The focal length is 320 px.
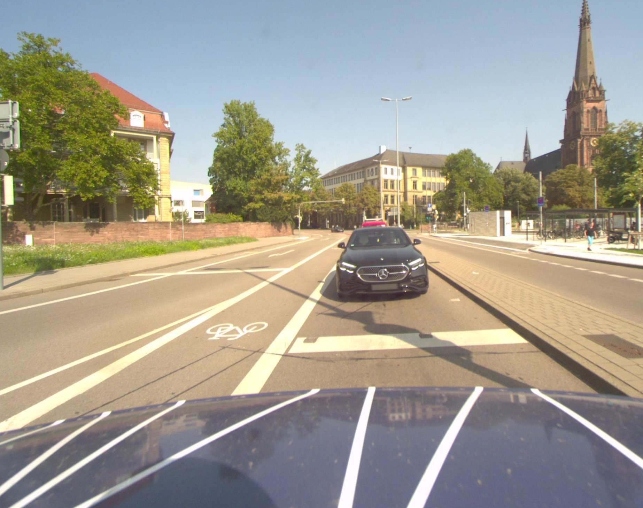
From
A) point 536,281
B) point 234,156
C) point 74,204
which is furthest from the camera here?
point 234,156

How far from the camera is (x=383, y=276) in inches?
228

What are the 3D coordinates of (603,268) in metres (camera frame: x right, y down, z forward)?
(9.59, 0.55, 9.44)

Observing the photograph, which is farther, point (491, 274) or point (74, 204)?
point (74, 204)

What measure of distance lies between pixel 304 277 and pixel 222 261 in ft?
28.6

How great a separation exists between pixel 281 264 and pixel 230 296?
259 inches

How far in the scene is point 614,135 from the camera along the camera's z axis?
156 ft

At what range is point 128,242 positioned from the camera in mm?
30304

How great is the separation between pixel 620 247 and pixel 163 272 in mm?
25670

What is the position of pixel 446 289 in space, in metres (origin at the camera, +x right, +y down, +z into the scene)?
(2.99, 0.85, 7.23)

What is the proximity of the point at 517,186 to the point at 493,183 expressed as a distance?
651cm

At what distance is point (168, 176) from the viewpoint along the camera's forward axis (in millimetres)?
49529

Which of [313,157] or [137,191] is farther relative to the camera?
[313,157]

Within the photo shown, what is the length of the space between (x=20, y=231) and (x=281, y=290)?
118ft

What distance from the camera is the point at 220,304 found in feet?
25.8

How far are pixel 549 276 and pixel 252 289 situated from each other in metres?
8.44

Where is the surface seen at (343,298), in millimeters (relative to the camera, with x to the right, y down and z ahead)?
(481, 834, 6180)

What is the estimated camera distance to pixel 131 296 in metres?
9.74

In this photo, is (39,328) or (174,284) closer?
(39,328)

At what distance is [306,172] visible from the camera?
166 feet

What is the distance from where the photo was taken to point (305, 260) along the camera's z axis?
16.2 metres

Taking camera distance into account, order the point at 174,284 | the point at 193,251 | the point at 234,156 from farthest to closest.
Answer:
the point at 234,156 > the point at 193,251 > the point at 174,284

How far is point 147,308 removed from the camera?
801 centimetres
